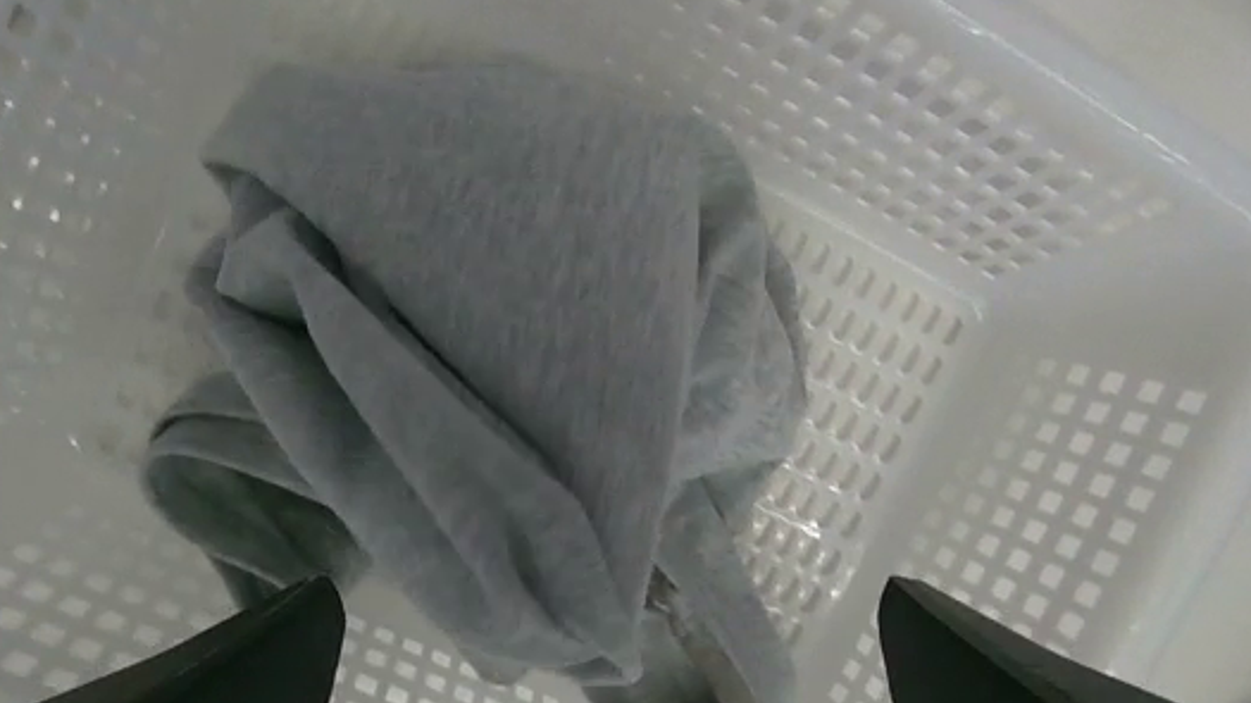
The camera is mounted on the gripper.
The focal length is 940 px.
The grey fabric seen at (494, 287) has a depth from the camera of 23 centimetres.
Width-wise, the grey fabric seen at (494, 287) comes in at 18 centimetres.
